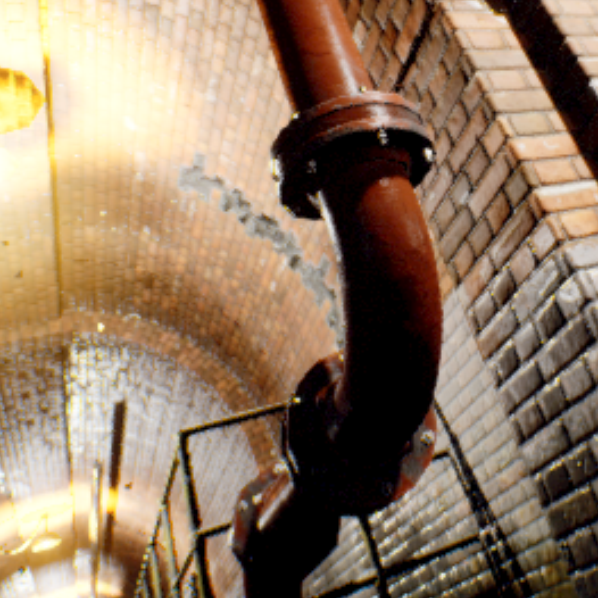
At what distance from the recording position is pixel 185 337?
8558mm

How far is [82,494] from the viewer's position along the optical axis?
48.8 ft

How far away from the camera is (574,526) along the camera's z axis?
7.17 feet

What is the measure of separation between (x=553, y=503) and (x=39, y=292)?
641 cm

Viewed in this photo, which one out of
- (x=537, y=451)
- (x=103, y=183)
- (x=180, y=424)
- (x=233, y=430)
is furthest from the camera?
(x=180, y=424)

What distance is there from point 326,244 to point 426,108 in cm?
292

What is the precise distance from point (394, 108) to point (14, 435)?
10326mm

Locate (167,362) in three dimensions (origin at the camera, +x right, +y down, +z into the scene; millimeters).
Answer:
(-1313, 580, 8691)

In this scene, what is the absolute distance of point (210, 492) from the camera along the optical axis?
459 inches

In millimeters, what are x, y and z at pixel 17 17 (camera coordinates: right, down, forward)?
(-1686, -1742, 4628)

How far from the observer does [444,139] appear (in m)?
2.50

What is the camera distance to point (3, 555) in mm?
16637

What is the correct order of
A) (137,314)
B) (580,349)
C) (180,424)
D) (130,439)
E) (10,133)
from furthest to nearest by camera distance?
(130,439) → (180,424) → (137,314) → (10,133) → (580,349)

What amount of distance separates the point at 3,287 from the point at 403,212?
21.6ft

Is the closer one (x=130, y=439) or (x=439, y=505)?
(x=439, y=505)

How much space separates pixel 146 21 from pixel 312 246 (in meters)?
2.00

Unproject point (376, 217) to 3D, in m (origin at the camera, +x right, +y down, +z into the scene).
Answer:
(0.17, -0.18, 1.59)

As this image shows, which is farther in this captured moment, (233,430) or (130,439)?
(130,439)

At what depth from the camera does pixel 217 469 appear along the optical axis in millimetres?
10802

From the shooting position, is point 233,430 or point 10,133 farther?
point 233,430

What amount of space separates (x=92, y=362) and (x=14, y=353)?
1307mm

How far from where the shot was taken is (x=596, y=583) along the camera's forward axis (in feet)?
6.99

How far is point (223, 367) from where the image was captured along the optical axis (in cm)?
851
